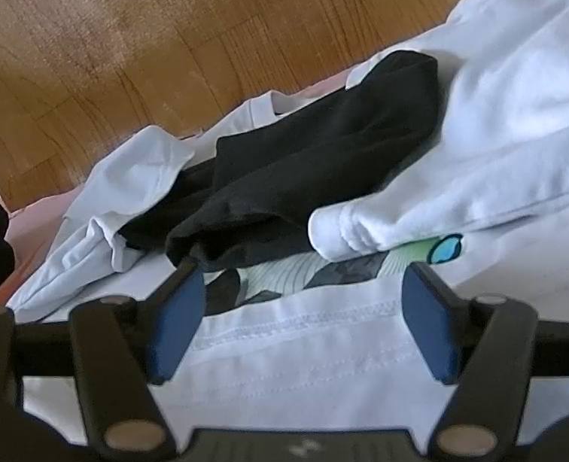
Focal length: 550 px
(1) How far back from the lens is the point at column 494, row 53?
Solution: 234 millimetres or so.
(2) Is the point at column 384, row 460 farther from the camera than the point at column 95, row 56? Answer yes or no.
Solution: no
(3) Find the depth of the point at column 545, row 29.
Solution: It's roughly 219 millimetres from the lens.
